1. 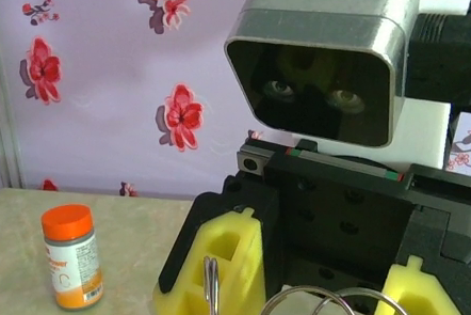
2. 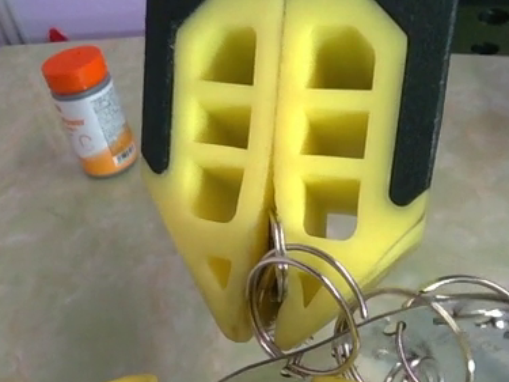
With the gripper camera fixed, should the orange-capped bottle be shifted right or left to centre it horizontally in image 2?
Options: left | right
right

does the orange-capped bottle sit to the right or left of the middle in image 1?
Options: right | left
left

